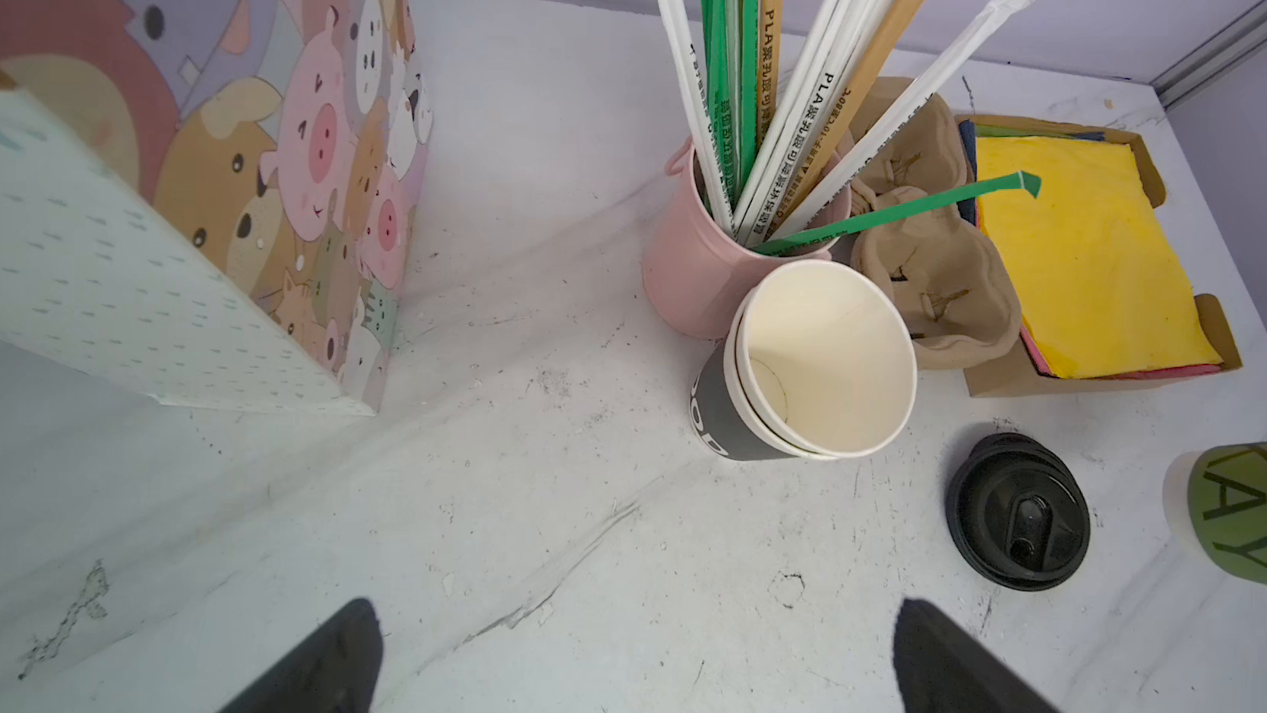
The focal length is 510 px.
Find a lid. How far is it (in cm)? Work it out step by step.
Location: (1015, 499)
Opposite edges: (980, 572), (1059, 458)
Size in the image = sqrt((1059 - 980)^2 + (572 - 458)^2) = 139 px
True size ≈ 9.3 cm
Distance from the camera = focal length * true size / size in the image = 510 * 9.3 / 139 = 34.1 cm
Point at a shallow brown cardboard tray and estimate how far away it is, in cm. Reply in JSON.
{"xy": [1004, 375], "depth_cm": 37.1}
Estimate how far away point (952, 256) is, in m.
0.380
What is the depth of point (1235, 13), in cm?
54.7
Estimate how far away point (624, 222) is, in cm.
37.9
